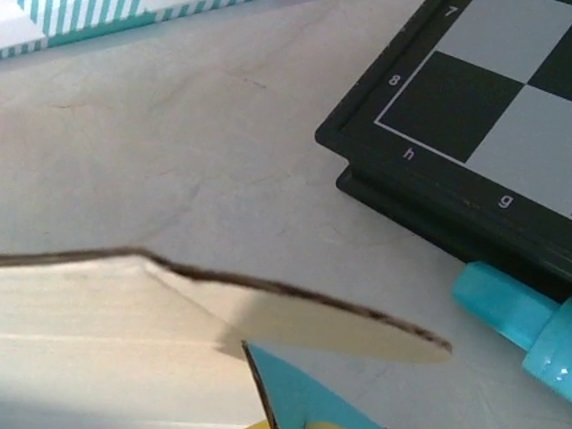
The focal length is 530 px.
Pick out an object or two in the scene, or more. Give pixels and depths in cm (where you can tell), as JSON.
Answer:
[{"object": "paper box", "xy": [71, 319]}, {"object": "table", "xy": [136, 132], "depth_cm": 31.2}]

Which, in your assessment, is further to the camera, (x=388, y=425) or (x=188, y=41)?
(x=188, y=41)

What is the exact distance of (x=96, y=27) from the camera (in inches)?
15.25

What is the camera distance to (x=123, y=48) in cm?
35.1

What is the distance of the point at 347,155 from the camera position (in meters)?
0.21

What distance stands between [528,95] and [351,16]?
0.440ft

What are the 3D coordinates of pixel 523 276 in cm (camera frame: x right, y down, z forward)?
(8.3, 2.2, 18.1)

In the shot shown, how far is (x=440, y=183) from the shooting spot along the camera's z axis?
191mm

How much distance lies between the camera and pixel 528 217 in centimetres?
17.5

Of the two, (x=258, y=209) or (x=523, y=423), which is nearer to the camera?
(x=523, y=423)

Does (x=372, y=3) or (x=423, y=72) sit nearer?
(x=423, y=72)

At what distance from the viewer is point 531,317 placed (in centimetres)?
17.4

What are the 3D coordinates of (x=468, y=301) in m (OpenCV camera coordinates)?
(0.068, 0.032, 0.192)

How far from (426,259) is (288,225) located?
0.218 ft

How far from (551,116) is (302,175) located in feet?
0.38

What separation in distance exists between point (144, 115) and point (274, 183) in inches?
4.06

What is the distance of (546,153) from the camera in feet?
0.60

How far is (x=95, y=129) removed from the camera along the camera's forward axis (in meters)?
0.33
